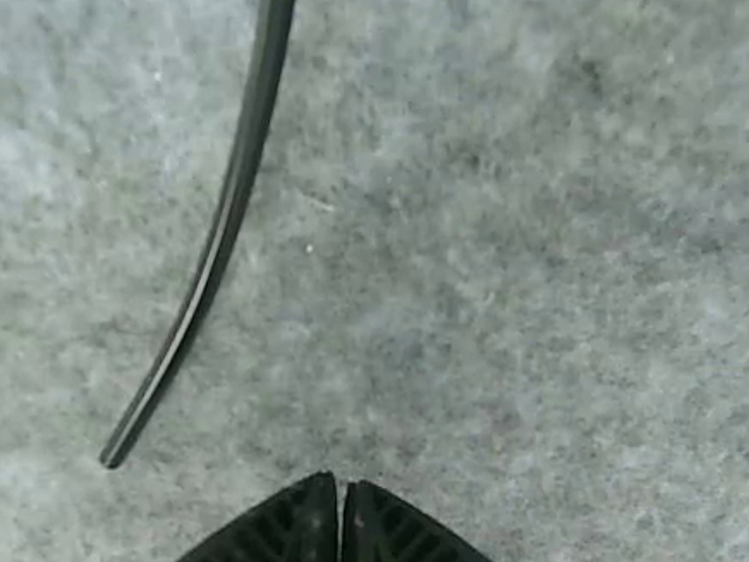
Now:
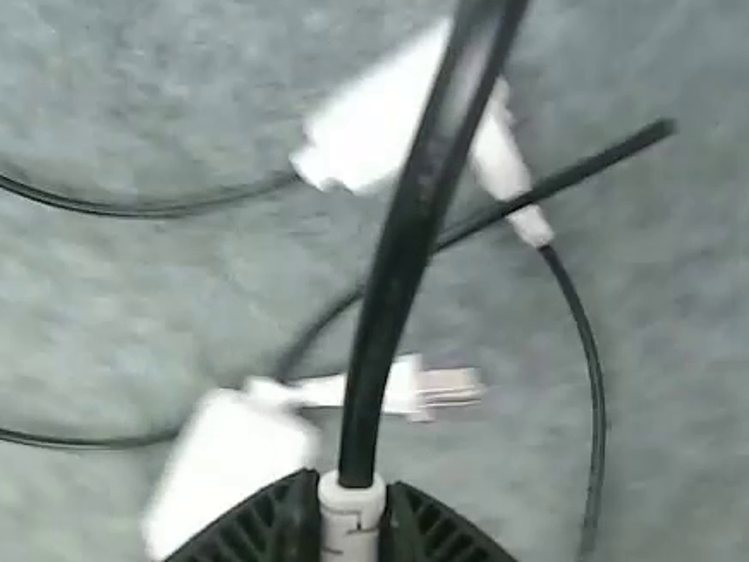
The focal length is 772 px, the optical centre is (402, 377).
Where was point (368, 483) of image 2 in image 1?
moved
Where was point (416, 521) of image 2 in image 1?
on the gripper
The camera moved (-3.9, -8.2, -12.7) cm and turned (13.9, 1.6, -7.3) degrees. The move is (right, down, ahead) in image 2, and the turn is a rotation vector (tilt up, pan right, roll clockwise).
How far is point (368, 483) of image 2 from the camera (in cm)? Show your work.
Same point in image 1: it moved, so can't triangulate
Estimated depth ≈ 12.4 cm
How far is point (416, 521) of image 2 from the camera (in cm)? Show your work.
Same point in image 1: it moves with the camera, so can't triangulate
Estimated depth ≈ 11.7 cm
